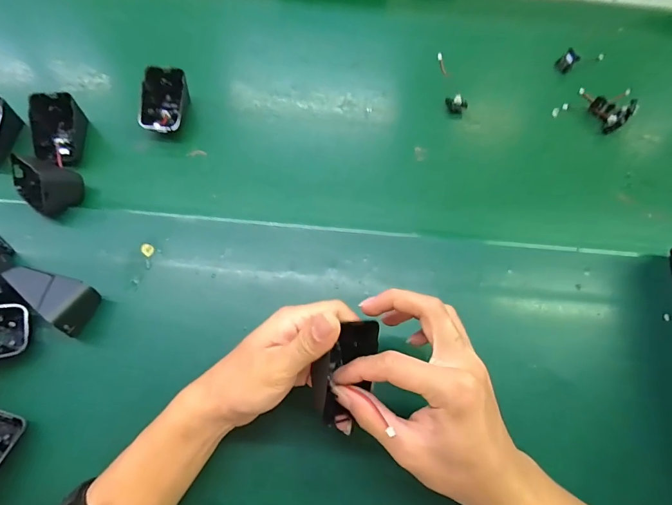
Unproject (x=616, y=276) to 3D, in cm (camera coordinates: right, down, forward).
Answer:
(28.1, 2.4, 35.9)

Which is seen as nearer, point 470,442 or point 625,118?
point 470,442

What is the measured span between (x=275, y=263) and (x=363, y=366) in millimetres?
148

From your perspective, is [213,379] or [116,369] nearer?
[213,379]

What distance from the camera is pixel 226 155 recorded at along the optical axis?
768 millimetres

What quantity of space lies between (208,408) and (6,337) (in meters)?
0.220

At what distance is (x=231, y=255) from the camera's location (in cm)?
34.7

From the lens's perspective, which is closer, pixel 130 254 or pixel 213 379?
pixel 213 379

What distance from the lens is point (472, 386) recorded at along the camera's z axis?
8.27 inches

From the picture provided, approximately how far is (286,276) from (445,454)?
198 mm

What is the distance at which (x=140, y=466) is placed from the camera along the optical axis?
0.231 metres

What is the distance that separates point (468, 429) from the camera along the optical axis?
0.677 ft

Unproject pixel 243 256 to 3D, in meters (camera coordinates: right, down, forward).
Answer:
(-0.089, 0.004, 0.347)

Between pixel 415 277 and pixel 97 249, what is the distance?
1.017 ft

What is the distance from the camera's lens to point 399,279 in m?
0.346

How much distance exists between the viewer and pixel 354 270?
1.137 feet

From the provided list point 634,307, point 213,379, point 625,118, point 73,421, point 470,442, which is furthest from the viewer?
point 625,118

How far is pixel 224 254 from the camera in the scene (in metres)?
0.347

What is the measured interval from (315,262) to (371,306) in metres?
0.106

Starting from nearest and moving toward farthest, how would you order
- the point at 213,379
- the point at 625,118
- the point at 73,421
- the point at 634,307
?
the point at 213,379 < the point at 73,421 < the point at 634,307 < the point at 625,118

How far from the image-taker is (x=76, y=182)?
35.2 cm

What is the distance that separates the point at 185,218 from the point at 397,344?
0.774ft

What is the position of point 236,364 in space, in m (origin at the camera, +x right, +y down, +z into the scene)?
(-0.069, 0.077, 0.248)
